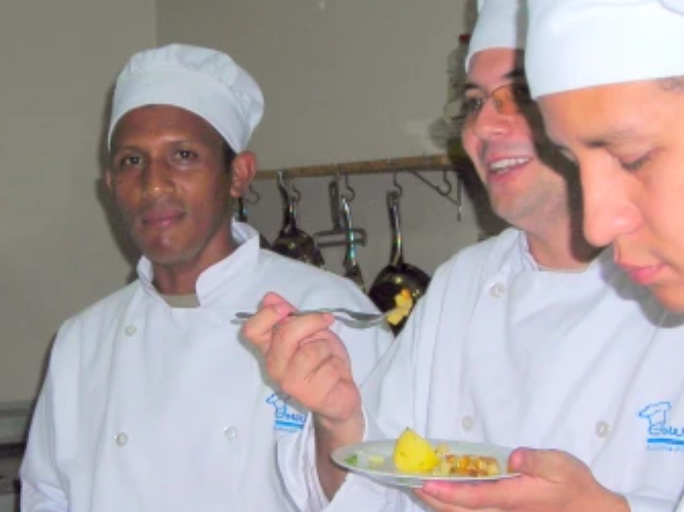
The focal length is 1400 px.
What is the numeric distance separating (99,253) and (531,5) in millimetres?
3136

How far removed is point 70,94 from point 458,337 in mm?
2593

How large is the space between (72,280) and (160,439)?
2.10 m

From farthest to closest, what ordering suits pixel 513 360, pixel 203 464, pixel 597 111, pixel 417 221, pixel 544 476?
1. pixel 417 221
2. pixel 203 464
3. pixel 513 360
4. pixel 544 476
5. pixel 597 111

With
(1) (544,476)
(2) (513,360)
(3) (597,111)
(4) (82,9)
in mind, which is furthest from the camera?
(4) (82,9)

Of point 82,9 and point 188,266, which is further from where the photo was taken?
point 82,9

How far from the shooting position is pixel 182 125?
2.26 meters

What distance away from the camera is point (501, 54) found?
1.80m

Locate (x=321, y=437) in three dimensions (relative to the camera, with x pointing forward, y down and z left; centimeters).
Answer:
(180, 23, 3)

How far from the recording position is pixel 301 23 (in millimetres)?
3659

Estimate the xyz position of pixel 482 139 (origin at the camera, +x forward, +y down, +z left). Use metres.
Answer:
(1.78, -0.15, -0.18)

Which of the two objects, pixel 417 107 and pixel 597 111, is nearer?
pixel 597 111

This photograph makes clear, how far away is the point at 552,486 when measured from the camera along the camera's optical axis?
1381mm

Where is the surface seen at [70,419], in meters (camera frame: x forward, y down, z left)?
(2.33, 0.28, 0.46)

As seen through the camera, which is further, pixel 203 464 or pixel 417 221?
pixel 417 221

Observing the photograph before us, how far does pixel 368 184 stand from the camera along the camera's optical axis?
339cm

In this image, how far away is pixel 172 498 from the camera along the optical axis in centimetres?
214

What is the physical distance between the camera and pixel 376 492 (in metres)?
1.77

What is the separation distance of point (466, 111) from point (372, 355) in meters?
0.48

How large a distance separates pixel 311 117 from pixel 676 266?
2528 mm

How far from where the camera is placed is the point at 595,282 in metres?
1.73

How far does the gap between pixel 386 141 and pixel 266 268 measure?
3.54 feet

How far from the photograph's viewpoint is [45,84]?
416 cm
